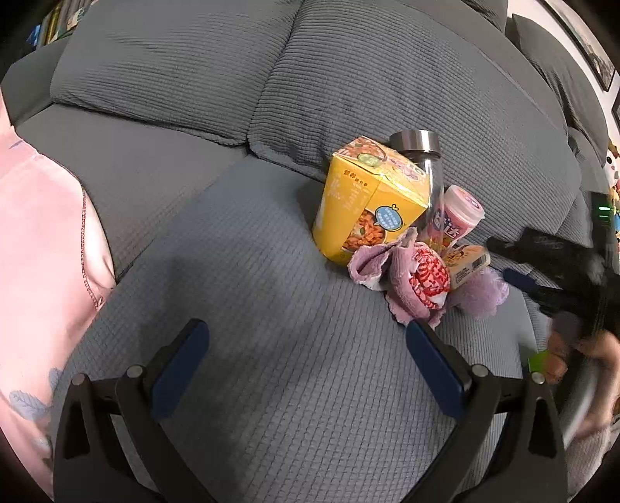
What distance is pixel (288, 382) from the camera at, in cm? 15
What distance is pixel (272, 318) from the camera at, in cm? 19
What distance is pixel (368, 328) from the camera at, in cm? 21
What distance is pixel (316, 111) from the camera at, in cm? 29
What distance is pixel (246, 390) from the camera at, in cm? 14
What distance is pixel (120, 254) from the camera at, in cm? 17
Any idea how far pixel (316, 111) is from pixel (435, 413), in cm? 39
